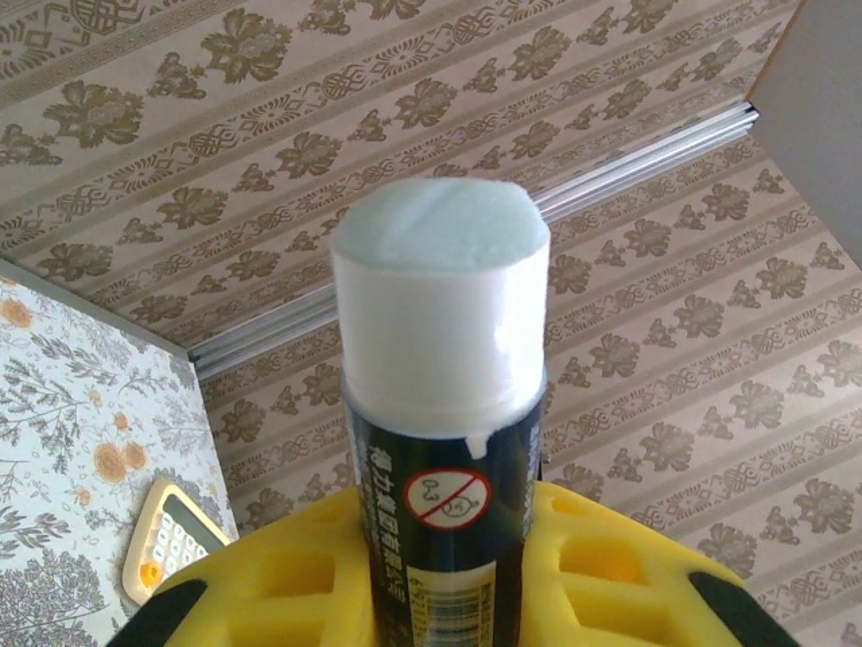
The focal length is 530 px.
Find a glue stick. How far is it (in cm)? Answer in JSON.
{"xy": [441, 256], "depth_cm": 5.2}
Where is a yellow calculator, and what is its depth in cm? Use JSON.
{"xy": [175, 535], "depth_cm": 51.0}
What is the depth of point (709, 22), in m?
0.628
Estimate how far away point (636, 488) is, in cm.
69.2
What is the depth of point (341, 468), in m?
0.750
